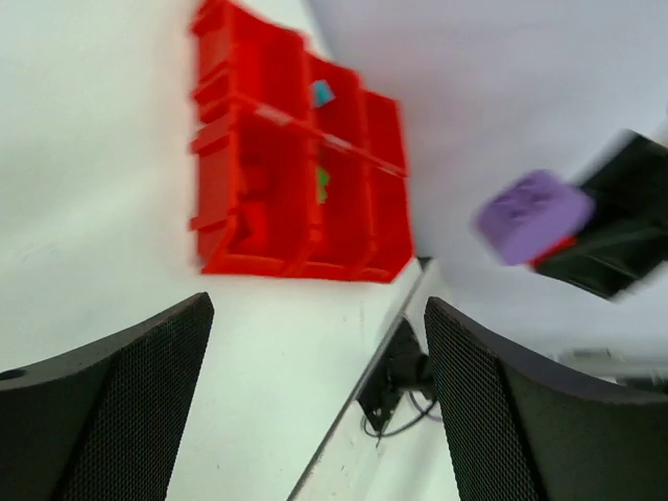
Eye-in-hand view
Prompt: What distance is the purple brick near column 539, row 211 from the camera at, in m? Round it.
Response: 0.24

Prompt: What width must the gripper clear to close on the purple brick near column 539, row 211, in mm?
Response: 59

